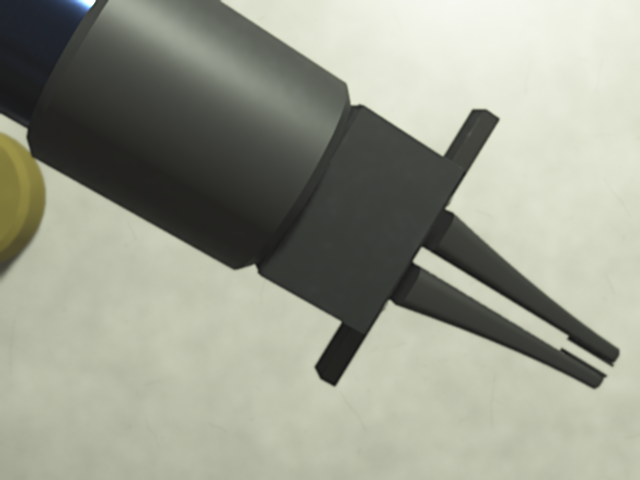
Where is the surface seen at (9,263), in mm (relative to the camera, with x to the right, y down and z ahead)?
(-189, 14, 476)

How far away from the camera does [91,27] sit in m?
0.18

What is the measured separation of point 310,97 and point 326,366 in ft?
0.26

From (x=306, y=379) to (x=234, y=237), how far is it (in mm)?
291

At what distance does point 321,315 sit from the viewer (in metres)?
0.48

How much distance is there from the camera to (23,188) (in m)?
0.44

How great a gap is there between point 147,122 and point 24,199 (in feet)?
0.95

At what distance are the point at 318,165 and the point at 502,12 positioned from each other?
33.4cm

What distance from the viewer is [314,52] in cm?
48.1

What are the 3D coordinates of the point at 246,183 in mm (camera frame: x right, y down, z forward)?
(-18, -14, 189)

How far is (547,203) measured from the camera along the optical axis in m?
0.48

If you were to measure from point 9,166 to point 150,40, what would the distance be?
29.5 centimetres

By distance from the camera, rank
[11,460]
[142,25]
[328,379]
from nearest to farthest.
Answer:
[142,25] < [328,379] < [11,460]

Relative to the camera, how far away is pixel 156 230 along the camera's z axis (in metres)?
0.48

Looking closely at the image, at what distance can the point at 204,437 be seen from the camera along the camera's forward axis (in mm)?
474

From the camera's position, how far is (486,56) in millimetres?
482

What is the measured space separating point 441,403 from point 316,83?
319 mm

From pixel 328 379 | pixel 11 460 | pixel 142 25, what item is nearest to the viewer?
pixel 142 25

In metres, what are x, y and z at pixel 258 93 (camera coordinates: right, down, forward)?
(-0.015, -0.035, 0.189)

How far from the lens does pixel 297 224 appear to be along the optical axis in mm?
203

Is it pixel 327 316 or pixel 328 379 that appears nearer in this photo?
pixel 328 379

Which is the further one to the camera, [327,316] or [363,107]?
[327,316]

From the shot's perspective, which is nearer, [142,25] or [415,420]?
[142,25]
